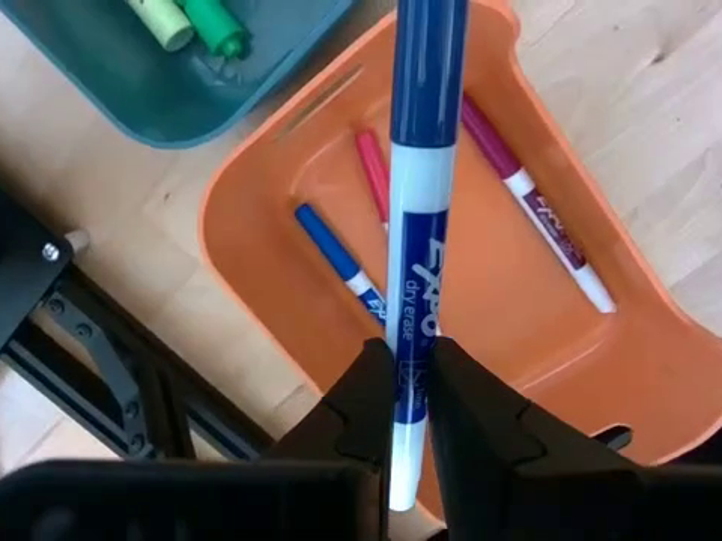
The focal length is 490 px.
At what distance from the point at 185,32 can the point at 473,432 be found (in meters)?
0.236

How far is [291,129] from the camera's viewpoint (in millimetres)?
204

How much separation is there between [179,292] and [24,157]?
0.380 ft

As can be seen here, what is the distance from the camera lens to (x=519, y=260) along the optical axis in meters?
0.266

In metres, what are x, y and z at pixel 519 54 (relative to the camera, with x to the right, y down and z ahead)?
(0.077, -0.105, 0.238)

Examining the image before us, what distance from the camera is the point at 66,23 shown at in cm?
19.8

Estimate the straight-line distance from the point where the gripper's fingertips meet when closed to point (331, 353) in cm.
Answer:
14.1

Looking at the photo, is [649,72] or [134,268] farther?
[134,268]

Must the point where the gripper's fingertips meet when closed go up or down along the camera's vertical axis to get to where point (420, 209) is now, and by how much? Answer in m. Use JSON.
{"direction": "up", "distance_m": 0.031}

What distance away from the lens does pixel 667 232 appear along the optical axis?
0.264 meters

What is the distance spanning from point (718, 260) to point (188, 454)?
0.308m

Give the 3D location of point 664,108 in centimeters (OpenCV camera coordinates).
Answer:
(14.7, -7.9, 24.0)

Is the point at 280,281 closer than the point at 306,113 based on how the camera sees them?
No

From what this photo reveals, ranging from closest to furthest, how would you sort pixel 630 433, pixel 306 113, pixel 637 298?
1. pixel 306 113
2. pixel 630 433
3. pixel 637 298

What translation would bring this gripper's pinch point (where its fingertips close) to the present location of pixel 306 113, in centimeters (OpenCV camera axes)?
(-3.0, -8.4, 8.9)

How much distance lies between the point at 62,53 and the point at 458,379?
19.2cm

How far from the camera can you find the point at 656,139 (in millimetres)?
245

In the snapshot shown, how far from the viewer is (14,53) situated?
0.254 meters

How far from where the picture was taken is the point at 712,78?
0.235 m

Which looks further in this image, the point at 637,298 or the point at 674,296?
the point at 674,296

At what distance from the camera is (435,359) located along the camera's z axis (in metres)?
0.090

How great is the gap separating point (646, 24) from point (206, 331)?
0.283 m

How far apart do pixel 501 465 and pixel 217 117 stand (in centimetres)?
19.9

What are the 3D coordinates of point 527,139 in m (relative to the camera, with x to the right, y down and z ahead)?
(0.077, -0.061, 0.229)

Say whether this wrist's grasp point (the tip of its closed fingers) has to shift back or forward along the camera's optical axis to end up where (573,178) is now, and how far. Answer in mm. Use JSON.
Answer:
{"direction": "forward", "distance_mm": 99}

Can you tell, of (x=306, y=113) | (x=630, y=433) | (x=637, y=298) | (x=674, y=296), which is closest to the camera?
(x=306, y=113)

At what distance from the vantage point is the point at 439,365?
88mm
